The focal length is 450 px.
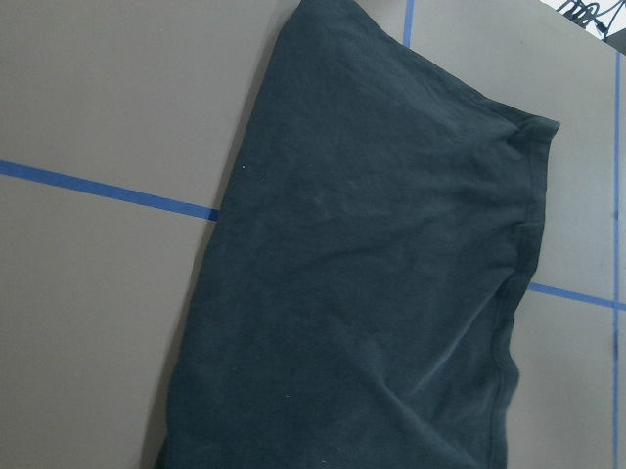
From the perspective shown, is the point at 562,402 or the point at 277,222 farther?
the point at 562,402

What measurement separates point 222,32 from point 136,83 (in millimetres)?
92

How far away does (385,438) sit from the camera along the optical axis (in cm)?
42.2

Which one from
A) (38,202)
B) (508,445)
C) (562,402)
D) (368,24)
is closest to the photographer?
(38,202)

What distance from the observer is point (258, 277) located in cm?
38.8

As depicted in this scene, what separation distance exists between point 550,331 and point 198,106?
48.9 cm

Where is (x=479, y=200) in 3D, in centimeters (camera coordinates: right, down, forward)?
(18.9, -4.2, 51.7)

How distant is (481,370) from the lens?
494 millimetres

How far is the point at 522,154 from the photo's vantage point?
56.4cm

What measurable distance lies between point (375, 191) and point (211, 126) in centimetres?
16.8

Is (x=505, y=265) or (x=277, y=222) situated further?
(x=505, y=265)

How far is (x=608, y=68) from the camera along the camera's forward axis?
700 millimetres

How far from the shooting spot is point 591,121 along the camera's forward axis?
0.661m

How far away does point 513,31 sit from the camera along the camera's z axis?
601 millimetres

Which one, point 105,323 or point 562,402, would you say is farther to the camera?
point 562,402

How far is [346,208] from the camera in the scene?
434mm

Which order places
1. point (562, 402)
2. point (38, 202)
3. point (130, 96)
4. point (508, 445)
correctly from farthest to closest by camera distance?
point (562, 402) → point (508, 445) → point (130, 96) → point (38, 202)

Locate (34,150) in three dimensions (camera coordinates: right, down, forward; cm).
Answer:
(-20.1, -6.2, 32.7)

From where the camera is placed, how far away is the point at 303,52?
42.9 centimetres

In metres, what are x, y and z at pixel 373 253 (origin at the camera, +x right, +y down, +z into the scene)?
(0.058, 0.016, 0.443)

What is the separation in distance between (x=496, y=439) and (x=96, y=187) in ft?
1.532

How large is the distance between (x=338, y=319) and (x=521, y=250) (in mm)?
257

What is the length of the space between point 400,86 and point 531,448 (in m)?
0.439
